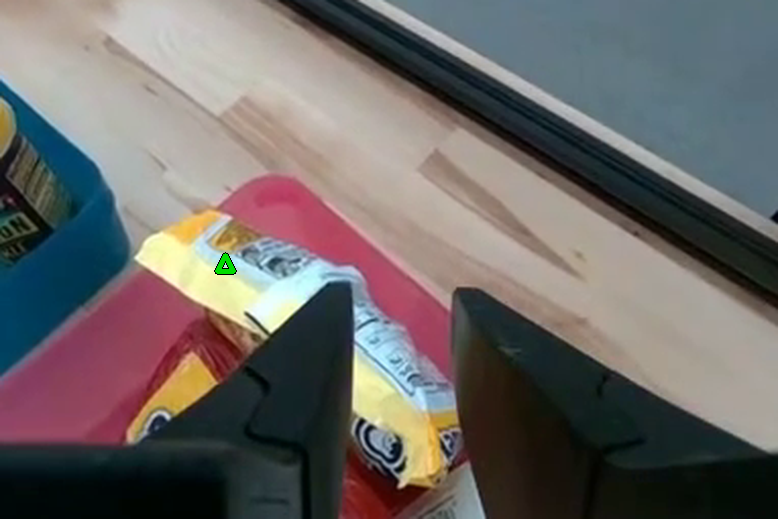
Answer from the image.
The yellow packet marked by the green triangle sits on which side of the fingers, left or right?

Left.

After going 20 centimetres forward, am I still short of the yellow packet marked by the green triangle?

Nope.

